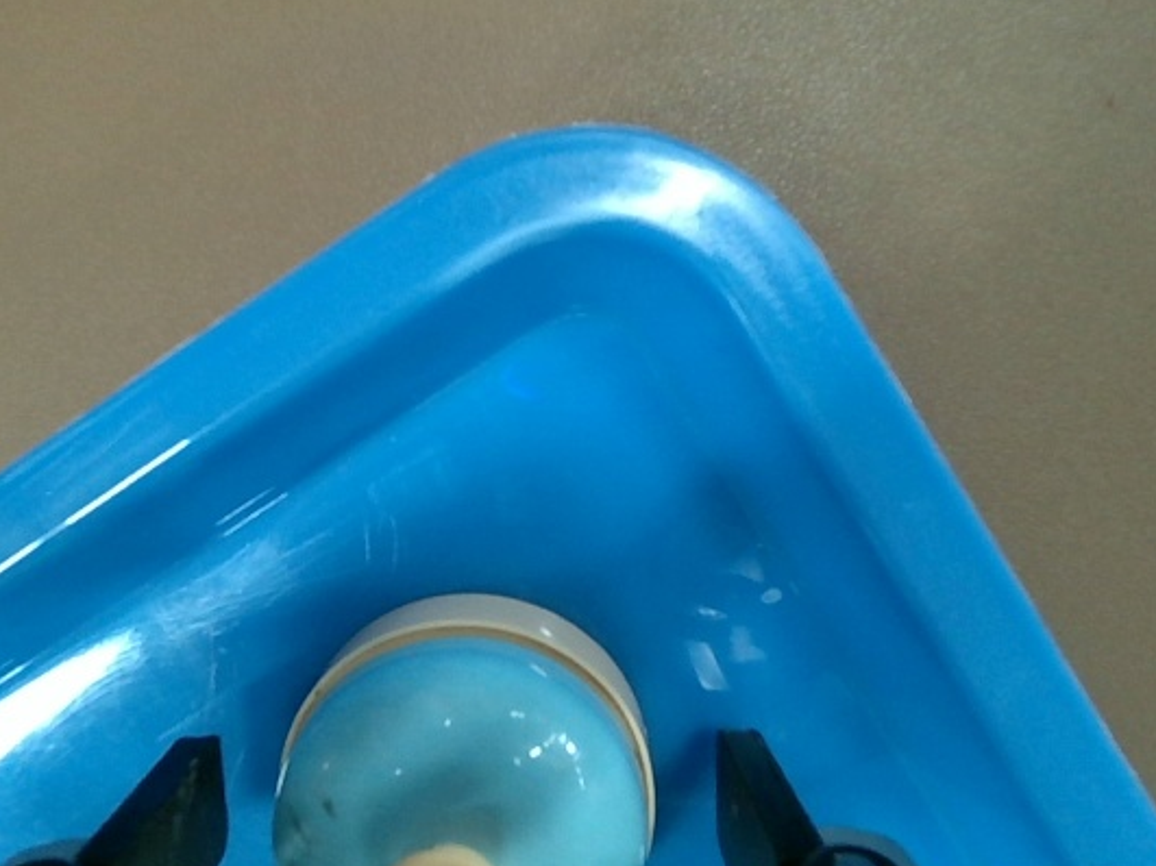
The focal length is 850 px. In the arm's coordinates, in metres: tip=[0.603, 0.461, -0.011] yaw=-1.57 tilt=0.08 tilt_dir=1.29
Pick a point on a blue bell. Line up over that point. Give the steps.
Blue bell: pixel (466, 786)
Where the gripper would land: (469, 749)
Offset right in the image: about 0.006 m
Offset up in the image: about 0.014 m (as if seen from straight overhead; perspective puts the point's pixel below the landing spot)
Image right, in the arm's axes = (cos(yaw), sin(yaw)) = (cos(-1.57), sin(-1.57)) = (0.001, -1.000)
Image up, in the arm's axes = (-sin(yaw), cos(yaw)) = (1.000, 0.001)
Move = offset right * image right + offset up * image up = 0.006 * (0.001, -1.000) + 0.014 * (1.000, 0.001) = (0.014, -0.006) m
Goal = tip + move = (0.603, 0.461) + (0.014, -0.006) = (0.617, 0.455) m
Distance to move = sqrt(0.014^2 + (-0.006)^2) = 0.015 m
Lined up already (within 0.02 m)? 0.015 < 0.02, so yes
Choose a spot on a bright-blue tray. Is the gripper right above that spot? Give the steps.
Bright-blue tray: pixel (695, 212)
Where the gripper would land: (469, 749)
Offset right in the image: about 0.038 m
Offset up in the image: about 0.094 m
Image right, in the arm's axes = (cos(yaw), sin(yaw)) = (cos(-1.57), sin(-1.57)) = (0.001, -1.000)
Image up, in the arm's axes = (-sin(yaw), cos(yaw)) = (1.000, 0.001)
Move = offset right * image right + offset up * image up = 0.038 * (0.001, -1.000) + 0.094 * (1.000, 0.001) = (0.094, -0.038) m
Goal = tip + move = (0.603, 0.461) + (0.094, -0.038) = (0.697, 0.423) m
Distance to move = sqrt(0.094^2 + (-0.038)^2) = 0.101 m
Lined up (within 0.02 m)? 0.101 >= 0.02, so no
